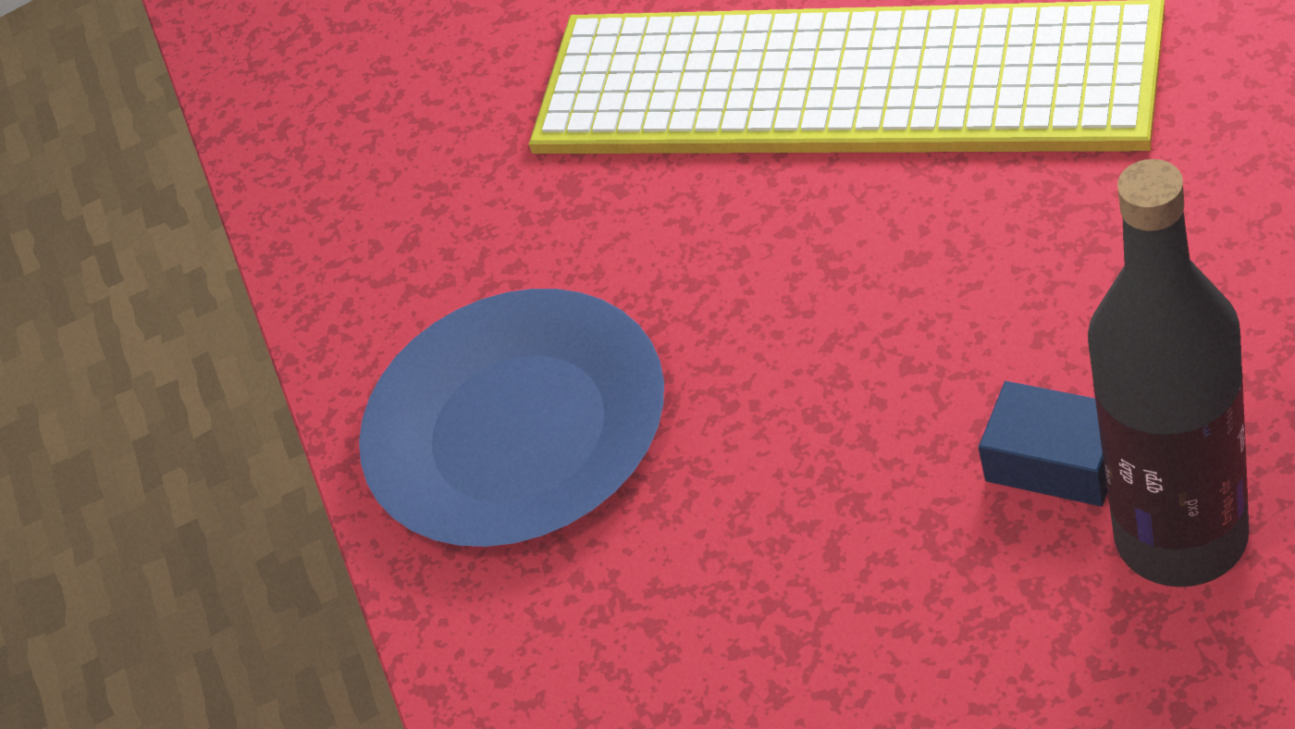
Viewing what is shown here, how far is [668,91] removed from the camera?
5.087ft

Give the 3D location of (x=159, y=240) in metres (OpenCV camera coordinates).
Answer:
(-0.653, -0.167, 2.919)

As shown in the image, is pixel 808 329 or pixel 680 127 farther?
pixel 680 127

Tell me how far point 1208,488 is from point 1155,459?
0.043m

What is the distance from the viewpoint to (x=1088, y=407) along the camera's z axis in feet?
4.178

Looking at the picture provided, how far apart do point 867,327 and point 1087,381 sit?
14.8 cm

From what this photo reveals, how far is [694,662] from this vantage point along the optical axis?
127.7 centimetres

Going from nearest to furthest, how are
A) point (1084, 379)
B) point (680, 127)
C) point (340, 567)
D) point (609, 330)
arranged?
point (1084, 379), point (609, 330), point (680, 127), point (340, 567)

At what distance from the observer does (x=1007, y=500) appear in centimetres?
129.3

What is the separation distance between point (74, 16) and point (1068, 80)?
84.76 inches

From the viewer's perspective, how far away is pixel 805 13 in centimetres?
156.2

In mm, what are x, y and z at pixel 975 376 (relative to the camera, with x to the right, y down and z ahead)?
(204, 8, 1354)

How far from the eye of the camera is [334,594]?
249.2 centimetres

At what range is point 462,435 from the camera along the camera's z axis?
4.652 feet

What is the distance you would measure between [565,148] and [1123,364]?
1.862 feet

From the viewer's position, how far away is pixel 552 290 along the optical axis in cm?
145.3

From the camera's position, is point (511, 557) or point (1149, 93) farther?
point (1149, 93)
